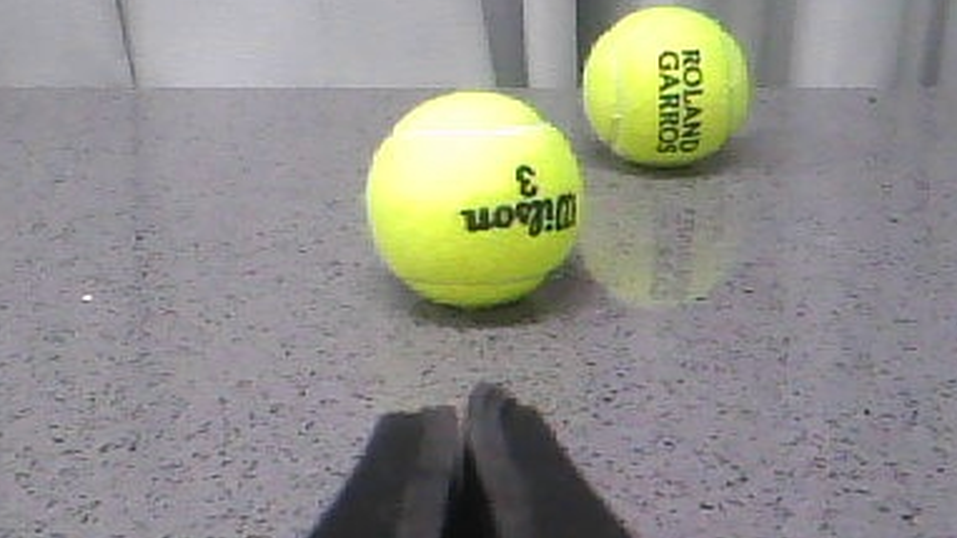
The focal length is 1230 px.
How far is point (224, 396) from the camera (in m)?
0.35
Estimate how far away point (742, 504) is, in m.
0.29
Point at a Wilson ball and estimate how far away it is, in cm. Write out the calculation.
Location: (474, 201)
Endpoints: (475, 91), (475, 309)
Size in the image = 309 − 91 = 218 px
Physical size ≈ 6.8 cm
Depth = focal length × physical size ÷ size in the image = 1230 × 6.8 ÷ 218 = 38.4 cm
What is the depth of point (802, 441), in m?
0.32
